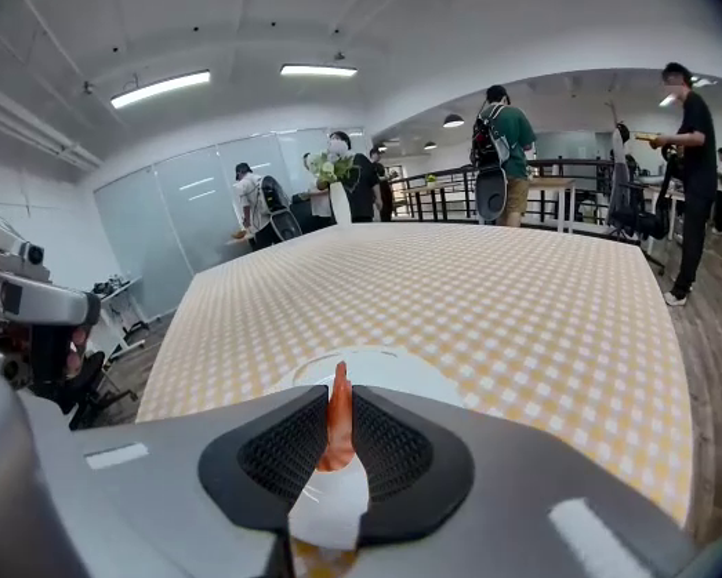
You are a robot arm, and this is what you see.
The distance from the plate at pixel <376, 369> to pixel <181, 242> is 373.6 cm.
The plate at pixel <376, 369> sits 17.9 cm from the camera.
Judging by eye, pixel <286, 180> is 327.1 cm from the camera.
Measured point to point, pixel <286, 180> and pixel <166, 141> are 211.7 cm apart.
Of pixel <452, 208> and pixel <503, 385>, the camera is farther from pixel <452, 208>.
The extra depth of pixel <496, 260> over pixel <485, 366> is 17.8 cm.
The distance from the camera to pixel <181, 242> is 253.1 cm.
The estimated depth of pixel <166, 141> from the camera is 195.3 cm.
